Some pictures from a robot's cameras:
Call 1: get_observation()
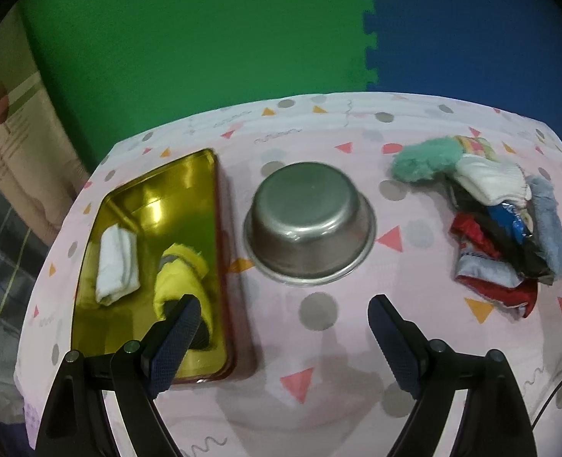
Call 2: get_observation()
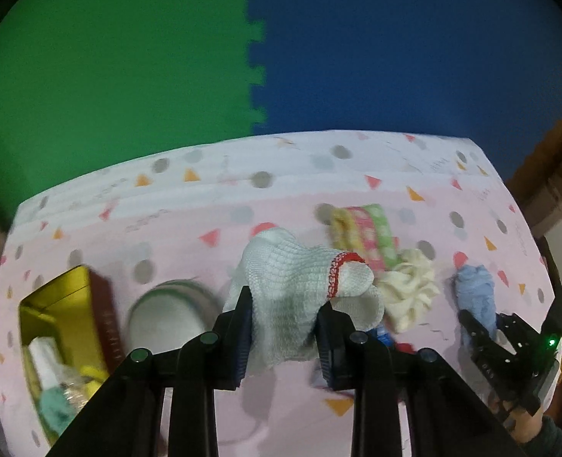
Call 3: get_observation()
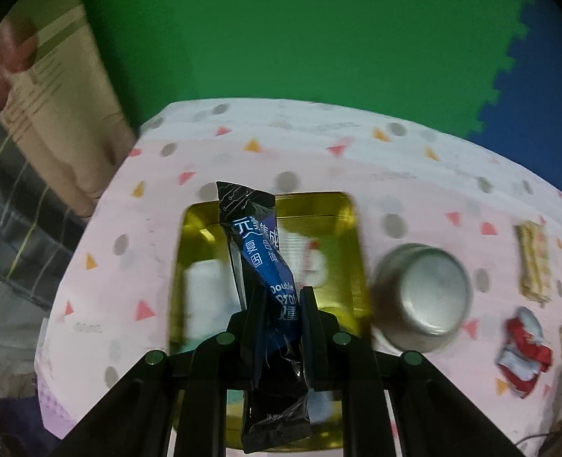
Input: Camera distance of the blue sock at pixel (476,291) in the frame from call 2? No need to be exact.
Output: 206 mm
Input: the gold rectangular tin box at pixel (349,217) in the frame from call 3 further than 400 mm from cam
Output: no
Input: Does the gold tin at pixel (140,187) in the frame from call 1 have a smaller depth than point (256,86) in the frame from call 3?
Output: yes
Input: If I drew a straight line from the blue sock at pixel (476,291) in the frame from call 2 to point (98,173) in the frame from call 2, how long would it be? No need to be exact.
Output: 619 mm
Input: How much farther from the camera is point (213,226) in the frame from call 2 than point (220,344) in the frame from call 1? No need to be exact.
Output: 116 mm
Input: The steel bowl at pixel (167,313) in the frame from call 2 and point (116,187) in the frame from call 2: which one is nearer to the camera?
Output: the steel bowl at pixel (167,313) in the frame from call 2
